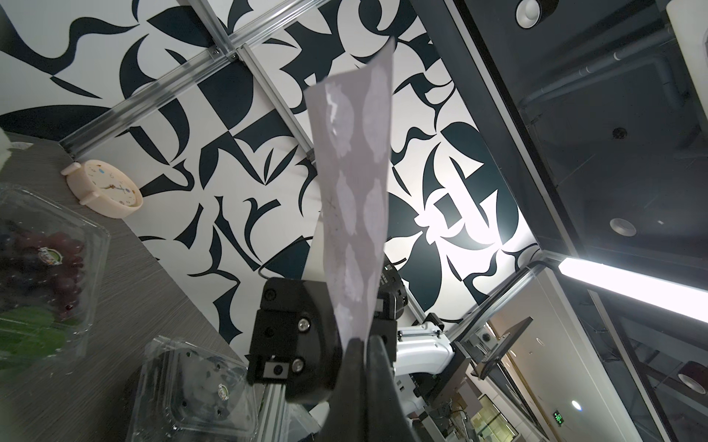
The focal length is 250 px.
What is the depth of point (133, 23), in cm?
46.6
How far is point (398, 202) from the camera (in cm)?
75.6
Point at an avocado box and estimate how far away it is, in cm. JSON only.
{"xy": [192, 391], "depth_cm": 36.2}
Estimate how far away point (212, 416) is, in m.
0.37
